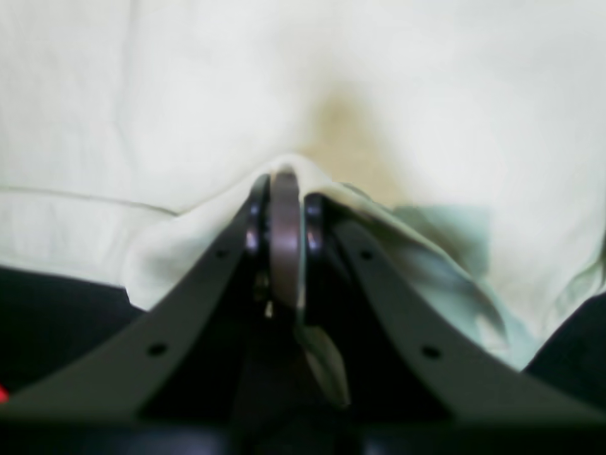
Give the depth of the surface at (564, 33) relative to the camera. Looks like 14.1 centimeters.
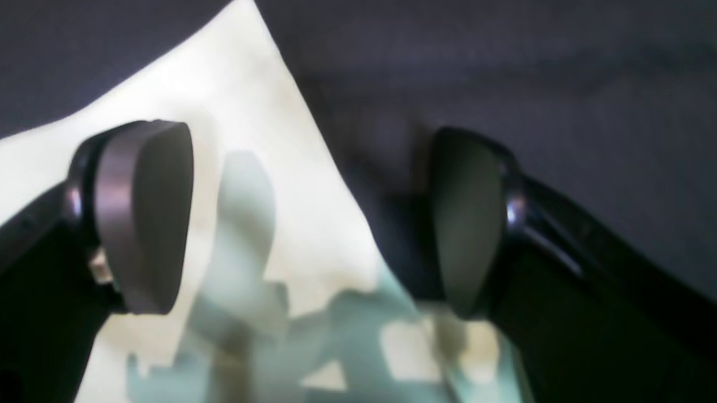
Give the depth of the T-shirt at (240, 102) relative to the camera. Looks like 14.5 centimeters.
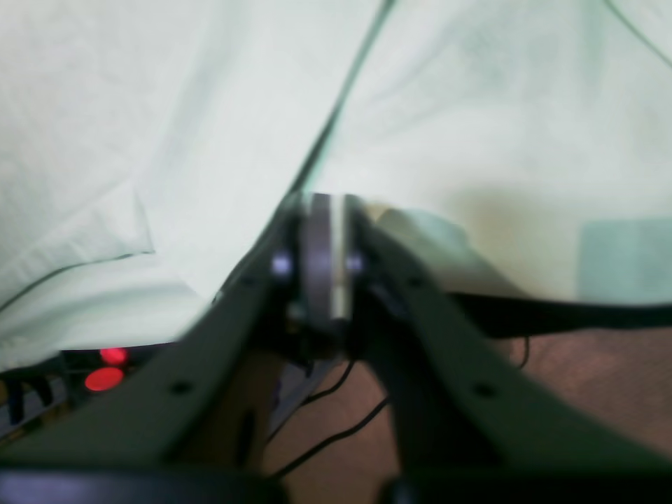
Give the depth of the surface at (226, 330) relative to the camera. Looks like 7.0 centimeters.
